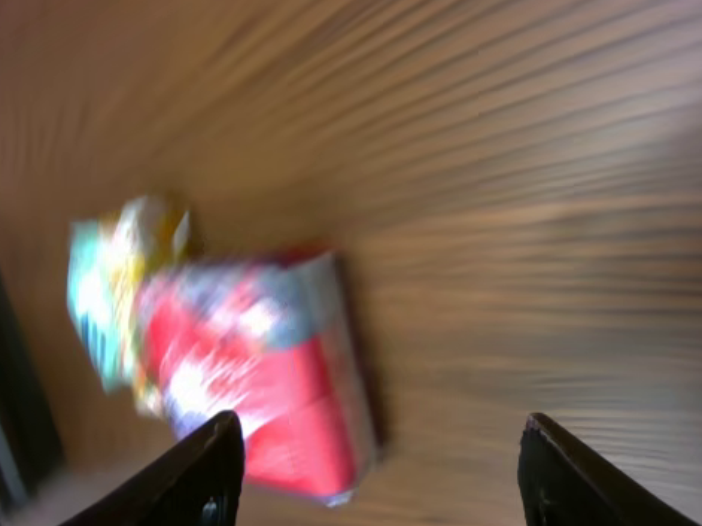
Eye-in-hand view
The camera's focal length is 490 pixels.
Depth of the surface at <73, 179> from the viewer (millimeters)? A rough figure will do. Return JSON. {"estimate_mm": 413}
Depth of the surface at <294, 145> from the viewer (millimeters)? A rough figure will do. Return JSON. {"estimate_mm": 263}
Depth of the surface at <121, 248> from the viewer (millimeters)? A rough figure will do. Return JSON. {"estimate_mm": 314}
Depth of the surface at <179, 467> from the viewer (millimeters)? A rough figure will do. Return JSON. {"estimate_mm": 71}
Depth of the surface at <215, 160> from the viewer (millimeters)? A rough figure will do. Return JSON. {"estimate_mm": 304}
